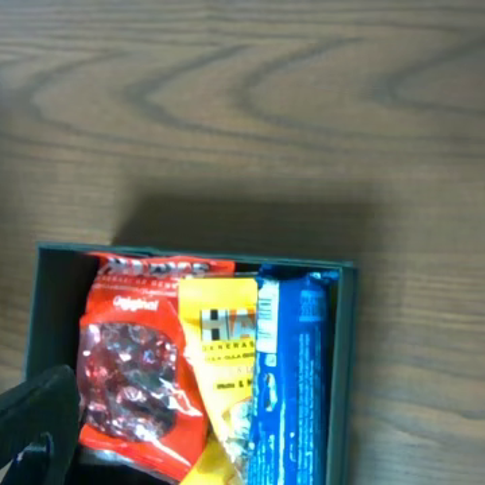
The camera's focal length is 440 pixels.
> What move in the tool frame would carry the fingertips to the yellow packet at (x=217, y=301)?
Left: 4.4 cm / down: 8.1 cm / forward: 16.8 cm
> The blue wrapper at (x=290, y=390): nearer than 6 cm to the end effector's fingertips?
No
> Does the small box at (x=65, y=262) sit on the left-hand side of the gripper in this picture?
Yes
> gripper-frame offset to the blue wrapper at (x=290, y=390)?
Right: 0.3 cm / down: 10.2 cm / forward: 11.1 cm
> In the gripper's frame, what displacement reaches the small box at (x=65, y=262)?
Left: 14.9 cm / down: 6.4 cm / forward: 18.9 cm
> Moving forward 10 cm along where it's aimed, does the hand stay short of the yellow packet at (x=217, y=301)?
Yes
